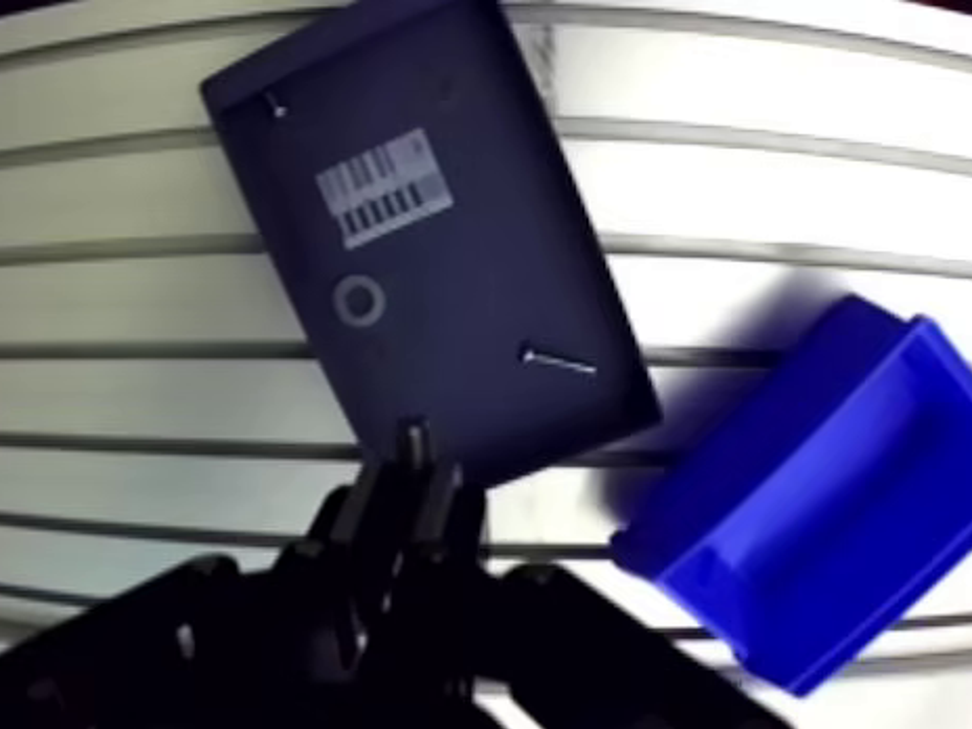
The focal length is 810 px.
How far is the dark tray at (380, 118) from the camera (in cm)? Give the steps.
True size: about 12.7 cm
Edges: (294, 302), (572, 183)
Size in the image = sqrt((572 - 294)^2 + (302 - 183)^2) = 302 px
Distance from the camera = focal length * true size / size in the image = 810 * 12.7 / 302 = 34.1 cm
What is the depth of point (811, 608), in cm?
36.6
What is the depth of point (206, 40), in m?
0.30
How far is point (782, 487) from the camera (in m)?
0.38
